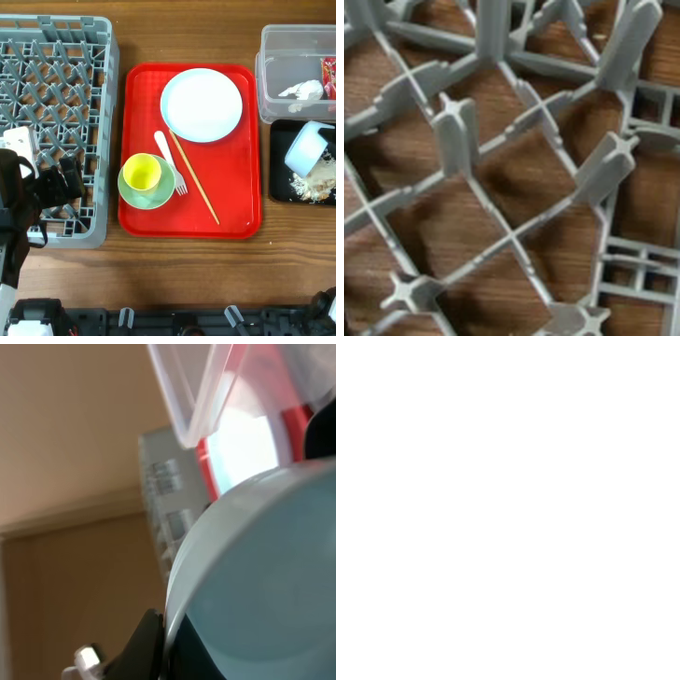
**Give me the depth of point 625,64.
A. 116.3 centimetres B. 24.7 centimetres C. 252.4 centimetres D. 53.6 centimetres**
B. 24.7 centimetres

**Looking at this photo, what's the depth of point 458,229?
A. 16.9 centimetres B. 6.2 centimetres C. 27.9 centimetres D. 10.2 centimetres**
C. 27.9 centimetres

**Tell me the distance between the camera and point 660,140.
A. 27.1 centimetres B. 10.0 centimetres C. 44.5 centimetres D. 16.5 centimetres**
A. 27.1 centimetres

**Depth of point 535,259 from the viewer?
A. 15.9 centimetres B. 28.0 centimetres**
B. 28.0 centimetres

